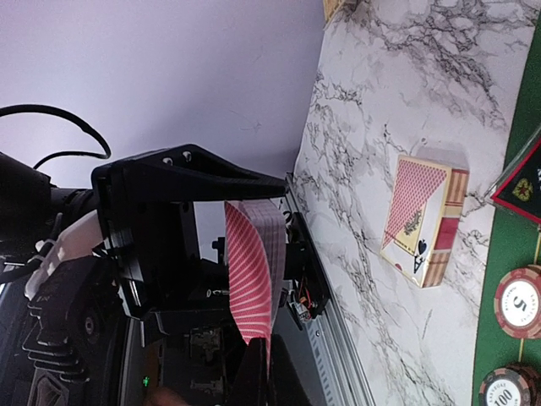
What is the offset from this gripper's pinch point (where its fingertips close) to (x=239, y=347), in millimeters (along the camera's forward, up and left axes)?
(2924, -1601, 274)

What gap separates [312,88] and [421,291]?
437mm

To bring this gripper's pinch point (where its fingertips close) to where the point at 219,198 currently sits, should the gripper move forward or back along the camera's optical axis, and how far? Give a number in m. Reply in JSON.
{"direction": "forward", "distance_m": 0.044}

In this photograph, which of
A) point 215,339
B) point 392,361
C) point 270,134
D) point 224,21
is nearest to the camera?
point 392,361

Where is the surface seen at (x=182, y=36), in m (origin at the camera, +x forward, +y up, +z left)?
(0.438, 0.285, 0.142)

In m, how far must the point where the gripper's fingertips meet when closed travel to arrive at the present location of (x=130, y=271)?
0.10

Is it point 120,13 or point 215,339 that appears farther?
point 215,339

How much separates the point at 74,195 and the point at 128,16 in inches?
15.42

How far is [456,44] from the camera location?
16.8 centimetres

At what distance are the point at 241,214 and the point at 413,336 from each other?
19.6 centimetres

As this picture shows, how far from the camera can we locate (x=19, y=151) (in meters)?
0.50

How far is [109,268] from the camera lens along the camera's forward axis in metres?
0.12

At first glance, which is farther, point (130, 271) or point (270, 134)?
point (270, 134)

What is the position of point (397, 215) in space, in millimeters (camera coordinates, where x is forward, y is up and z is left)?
(223, -12, -111)

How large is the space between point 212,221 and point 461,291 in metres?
0.60

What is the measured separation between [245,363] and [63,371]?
69mm

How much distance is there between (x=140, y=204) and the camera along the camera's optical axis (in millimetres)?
146

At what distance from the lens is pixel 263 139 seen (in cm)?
59.0

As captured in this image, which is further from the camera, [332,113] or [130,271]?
[332,113]

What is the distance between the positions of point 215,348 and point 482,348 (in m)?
3.42

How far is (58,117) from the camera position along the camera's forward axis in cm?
47.9

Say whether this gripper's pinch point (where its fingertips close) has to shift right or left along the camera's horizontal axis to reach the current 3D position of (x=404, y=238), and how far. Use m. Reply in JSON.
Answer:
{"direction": "right", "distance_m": 0.111}

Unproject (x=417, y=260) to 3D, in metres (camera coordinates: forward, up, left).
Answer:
(0.194, -0.044, -0.115)

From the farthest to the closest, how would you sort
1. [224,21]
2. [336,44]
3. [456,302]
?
[224,21]
[336,44]
[456,302]

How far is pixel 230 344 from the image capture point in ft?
10.04

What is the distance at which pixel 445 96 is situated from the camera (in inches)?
7.41

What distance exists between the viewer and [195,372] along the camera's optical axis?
2865mm
